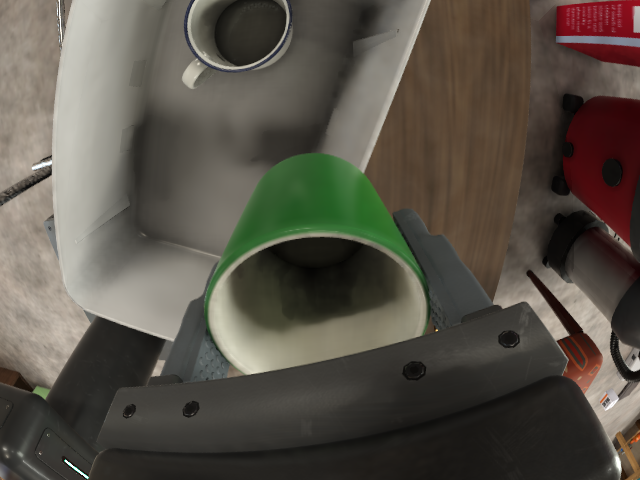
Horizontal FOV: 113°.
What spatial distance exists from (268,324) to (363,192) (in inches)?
2.95

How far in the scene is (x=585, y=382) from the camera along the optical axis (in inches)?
26.66

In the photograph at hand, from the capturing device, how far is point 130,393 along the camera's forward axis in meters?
0.072

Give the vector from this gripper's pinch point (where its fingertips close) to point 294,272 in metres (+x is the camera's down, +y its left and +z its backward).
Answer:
(0.014, 0.013, -0.039)

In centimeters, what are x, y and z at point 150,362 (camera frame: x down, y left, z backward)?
(23.2, 32.1, -52.4)

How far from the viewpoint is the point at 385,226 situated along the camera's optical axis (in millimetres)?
104

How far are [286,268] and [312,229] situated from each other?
0.108 metres

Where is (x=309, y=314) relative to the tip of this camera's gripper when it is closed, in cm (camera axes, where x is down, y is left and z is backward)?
(3.3, 0.3, -1.1)

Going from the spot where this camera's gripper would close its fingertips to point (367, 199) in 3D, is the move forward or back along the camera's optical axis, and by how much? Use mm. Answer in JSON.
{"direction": "back", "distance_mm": 34}

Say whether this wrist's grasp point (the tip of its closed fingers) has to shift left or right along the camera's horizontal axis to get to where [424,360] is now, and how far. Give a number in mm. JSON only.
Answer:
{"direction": "right", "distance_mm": 23}

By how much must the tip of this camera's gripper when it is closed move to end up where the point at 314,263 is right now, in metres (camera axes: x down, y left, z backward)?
(0.009, 0.001, -0.046)

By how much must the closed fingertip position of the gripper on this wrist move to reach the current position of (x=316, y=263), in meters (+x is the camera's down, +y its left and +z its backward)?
(0.009, 0.000, -0.046)

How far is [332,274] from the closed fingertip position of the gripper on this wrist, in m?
0.043

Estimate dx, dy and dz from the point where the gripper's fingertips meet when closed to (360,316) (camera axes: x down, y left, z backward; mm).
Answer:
(31, -22, 1)

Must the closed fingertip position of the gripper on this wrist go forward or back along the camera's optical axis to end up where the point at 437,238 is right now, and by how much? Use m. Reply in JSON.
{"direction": "back", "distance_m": 0.039}

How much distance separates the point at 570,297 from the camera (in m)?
1.162

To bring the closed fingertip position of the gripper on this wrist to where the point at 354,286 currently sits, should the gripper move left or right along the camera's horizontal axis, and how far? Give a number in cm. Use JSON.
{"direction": "right", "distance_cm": 2.1}

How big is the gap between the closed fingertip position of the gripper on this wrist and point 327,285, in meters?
0.038

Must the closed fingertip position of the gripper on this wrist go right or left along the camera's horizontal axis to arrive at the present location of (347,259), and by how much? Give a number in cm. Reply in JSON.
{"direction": "right", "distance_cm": 1.9}

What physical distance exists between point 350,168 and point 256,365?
0.334 feet
